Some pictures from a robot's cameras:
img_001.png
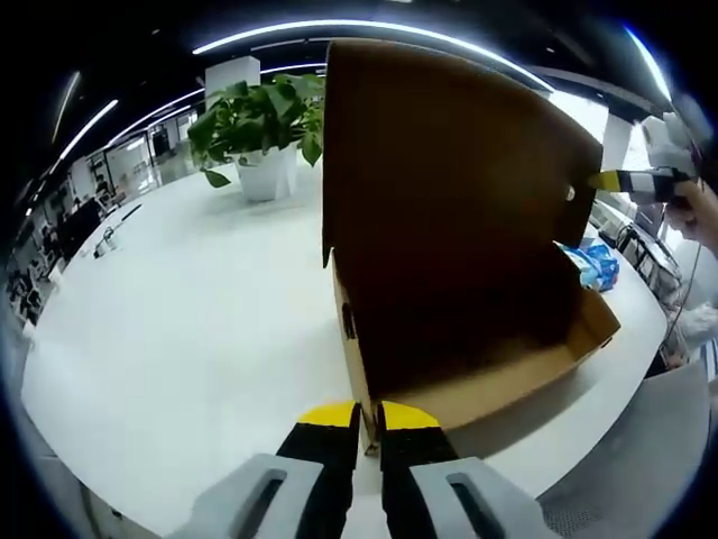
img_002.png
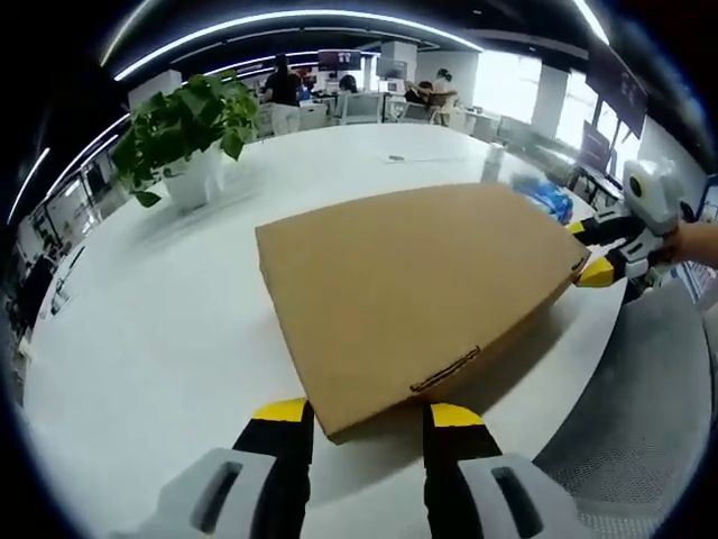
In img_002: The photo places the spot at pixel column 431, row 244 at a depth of 147 mm.
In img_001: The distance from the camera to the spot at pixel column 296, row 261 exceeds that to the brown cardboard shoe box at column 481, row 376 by 125 mm.
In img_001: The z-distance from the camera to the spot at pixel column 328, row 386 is 204 mm.
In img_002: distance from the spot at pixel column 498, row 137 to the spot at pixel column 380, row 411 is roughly 4924 mm
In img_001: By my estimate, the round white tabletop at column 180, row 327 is 232 mm from the camera.
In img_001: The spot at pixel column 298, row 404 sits 190 mm from the camera.
